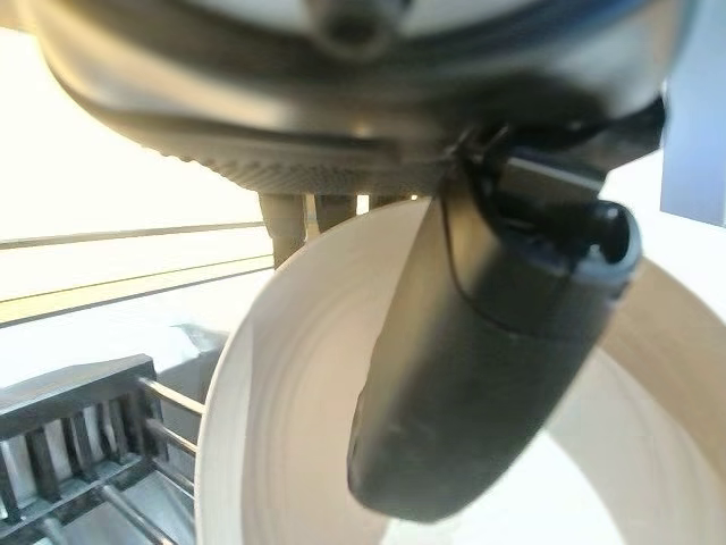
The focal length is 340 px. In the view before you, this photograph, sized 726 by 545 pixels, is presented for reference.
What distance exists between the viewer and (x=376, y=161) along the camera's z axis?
0.06 meters

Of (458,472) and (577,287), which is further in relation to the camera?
(458,472)

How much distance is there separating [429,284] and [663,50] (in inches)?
1.86

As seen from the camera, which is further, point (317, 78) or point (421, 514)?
point (421, 514)

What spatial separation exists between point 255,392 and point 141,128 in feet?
0.33

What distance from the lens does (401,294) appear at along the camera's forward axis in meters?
0.07

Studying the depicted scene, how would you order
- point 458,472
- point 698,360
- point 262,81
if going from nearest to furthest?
point 262,81, point 458,472, point 698,360

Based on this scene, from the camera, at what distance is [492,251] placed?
0.161 feet

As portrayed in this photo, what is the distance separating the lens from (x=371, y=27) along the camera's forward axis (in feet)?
0.14

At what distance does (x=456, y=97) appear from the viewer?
5.0 centimetres

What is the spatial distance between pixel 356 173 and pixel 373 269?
5.8 cm

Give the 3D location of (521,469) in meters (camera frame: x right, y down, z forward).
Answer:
(0.058, 0.073, 0.138)

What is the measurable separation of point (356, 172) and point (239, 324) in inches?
3.05

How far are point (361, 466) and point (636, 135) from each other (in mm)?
90

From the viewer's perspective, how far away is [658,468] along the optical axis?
119 mm

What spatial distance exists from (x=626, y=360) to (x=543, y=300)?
0.10 metres

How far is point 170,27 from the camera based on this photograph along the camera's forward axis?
41 millimetres

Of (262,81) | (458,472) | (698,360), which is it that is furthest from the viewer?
(698,360)

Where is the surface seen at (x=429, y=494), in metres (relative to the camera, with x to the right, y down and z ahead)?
(0.012, 0.050, 0.083)

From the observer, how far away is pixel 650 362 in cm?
11.8

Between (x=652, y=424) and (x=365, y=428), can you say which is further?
(x=652, y=424)

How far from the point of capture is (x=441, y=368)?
6.0 centimetres

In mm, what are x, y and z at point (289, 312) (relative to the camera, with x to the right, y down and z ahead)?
(-31, 9, 122)
